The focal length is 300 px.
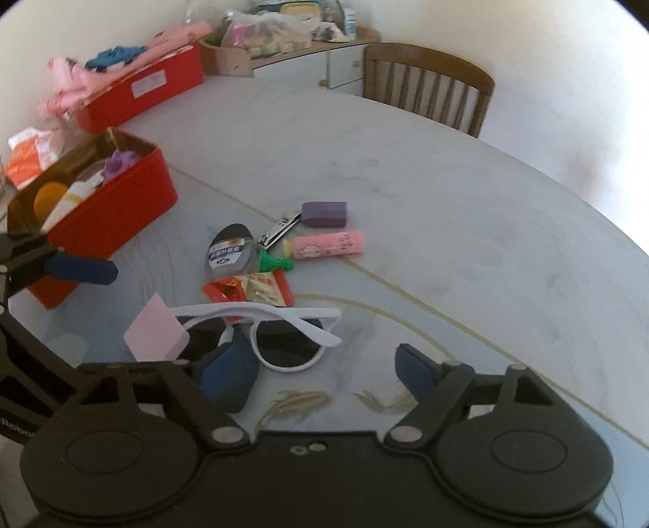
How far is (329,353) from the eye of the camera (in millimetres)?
182

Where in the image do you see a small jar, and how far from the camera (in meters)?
(231, 252), 0.209 meters

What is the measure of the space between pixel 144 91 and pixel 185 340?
22.83 inches

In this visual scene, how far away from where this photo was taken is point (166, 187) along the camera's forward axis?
258 millimetres

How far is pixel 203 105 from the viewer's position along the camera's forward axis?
18.04 inches

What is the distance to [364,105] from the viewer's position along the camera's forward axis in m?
0.41

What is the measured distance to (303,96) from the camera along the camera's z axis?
442 millimetres

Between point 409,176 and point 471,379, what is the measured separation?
258mm

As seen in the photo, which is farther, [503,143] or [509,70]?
[503,143]

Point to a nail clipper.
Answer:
[280,233]

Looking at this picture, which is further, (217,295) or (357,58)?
(357,58)

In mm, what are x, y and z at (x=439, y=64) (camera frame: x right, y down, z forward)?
(384, -671, 724)

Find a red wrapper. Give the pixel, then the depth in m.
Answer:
(252,291), 0.187 m

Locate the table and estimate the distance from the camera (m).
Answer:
(446,227), 0.247 m

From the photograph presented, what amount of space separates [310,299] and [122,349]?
143 millimetres

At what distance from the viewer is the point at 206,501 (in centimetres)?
3.7

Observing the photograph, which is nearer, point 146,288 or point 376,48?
point 146,288

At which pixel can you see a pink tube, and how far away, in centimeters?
(328,244), 21.8 centimeters

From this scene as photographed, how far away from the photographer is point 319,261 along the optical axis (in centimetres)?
22.5

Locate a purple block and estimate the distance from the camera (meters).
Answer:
[324, 213], 0.239 meters

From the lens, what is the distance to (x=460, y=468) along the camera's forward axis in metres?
0.04

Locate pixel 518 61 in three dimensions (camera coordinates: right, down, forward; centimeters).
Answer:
(61.4, -66.1, 59.0)

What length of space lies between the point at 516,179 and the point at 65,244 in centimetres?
47.7
